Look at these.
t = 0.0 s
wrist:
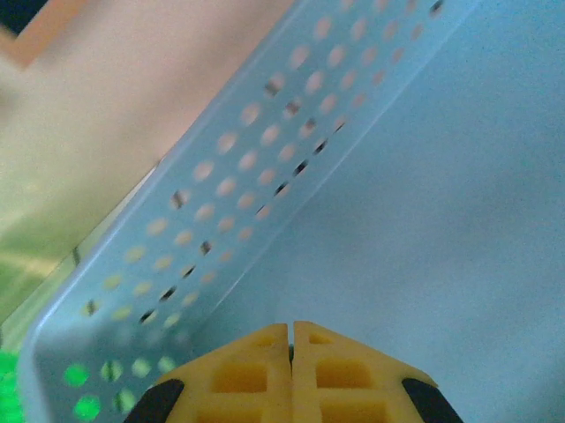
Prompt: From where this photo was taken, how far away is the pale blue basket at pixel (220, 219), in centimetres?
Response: 15.0

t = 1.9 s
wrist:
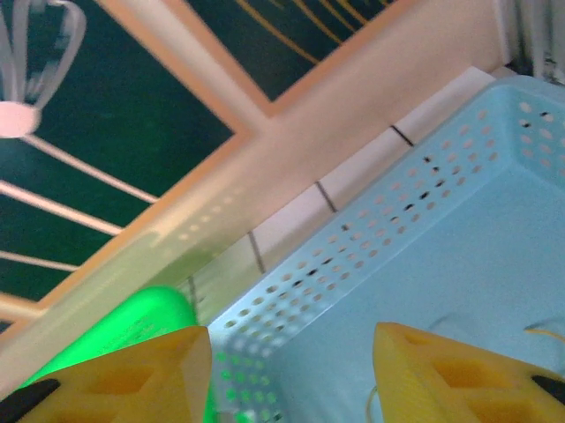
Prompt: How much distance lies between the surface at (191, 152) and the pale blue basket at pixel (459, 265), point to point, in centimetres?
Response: 24.6

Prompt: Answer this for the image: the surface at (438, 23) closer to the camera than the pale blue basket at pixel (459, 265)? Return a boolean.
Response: False

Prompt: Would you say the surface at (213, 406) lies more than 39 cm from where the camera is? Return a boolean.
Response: False

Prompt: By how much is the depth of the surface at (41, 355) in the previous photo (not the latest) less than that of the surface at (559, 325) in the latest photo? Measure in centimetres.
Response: 8.0

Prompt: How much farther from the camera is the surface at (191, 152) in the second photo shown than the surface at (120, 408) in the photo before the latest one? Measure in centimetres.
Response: 17.7

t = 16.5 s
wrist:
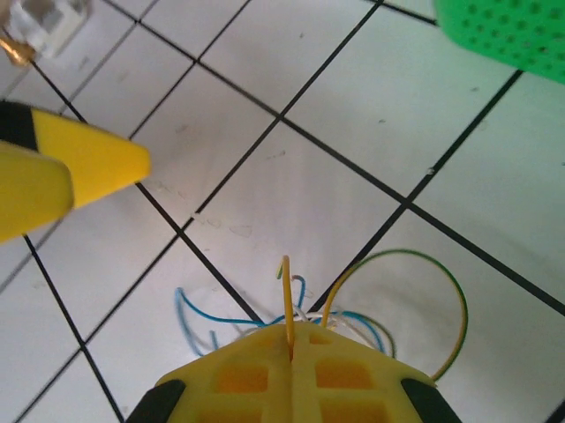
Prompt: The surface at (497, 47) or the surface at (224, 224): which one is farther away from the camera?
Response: surface at (224, 224)

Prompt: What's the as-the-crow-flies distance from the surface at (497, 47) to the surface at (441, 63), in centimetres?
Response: 3.3

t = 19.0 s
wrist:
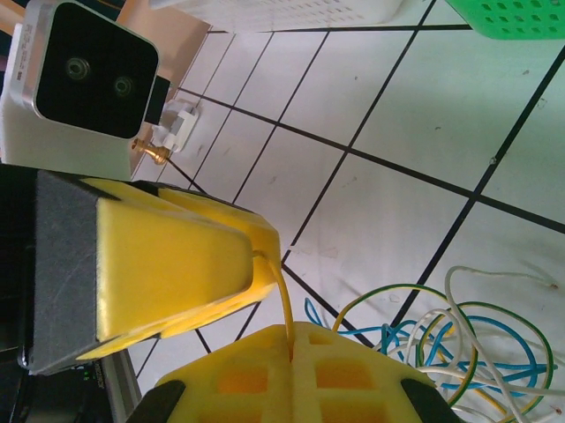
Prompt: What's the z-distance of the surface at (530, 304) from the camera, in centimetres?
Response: 15.2

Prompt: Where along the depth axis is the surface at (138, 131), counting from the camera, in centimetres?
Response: 15.4

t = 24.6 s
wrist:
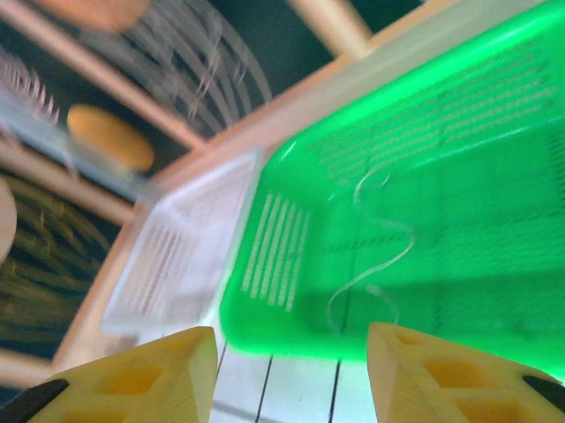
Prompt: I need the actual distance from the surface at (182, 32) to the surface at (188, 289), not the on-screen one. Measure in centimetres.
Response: 42.1

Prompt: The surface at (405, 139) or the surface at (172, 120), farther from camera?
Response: surface at (172, 120)

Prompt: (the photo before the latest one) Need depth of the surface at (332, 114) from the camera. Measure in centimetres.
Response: 28.3

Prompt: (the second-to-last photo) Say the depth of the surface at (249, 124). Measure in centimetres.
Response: 36.9

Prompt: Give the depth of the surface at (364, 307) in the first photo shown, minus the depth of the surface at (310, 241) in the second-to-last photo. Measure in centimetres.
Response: -9.8

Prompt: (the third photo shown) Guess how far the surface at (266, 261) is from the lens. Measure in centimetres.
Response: 20.0

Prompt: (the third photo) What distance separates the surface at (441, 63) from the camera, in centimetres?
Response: 19.7

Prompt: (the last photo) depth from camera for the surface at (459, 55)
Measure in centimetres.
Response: 29.8

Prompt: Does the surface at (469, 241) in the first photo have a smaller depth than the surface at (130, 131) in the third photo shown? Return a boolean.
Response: True

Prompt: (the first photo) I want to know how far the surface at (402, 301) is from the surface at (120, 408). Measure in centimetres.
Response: 12.9

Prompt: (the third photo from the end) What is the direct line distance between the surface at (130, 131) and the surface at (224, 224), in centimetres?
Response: 12.7

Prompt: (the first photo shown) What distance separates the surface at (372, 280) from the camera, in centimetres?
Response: 16.0

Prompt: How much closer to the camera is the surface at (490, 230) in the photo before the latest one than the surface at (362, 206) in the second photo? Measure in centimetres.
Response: 7.4

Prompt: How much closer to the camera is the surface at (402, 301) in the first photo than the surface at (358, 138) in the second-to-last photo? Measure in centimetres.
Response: 10.3

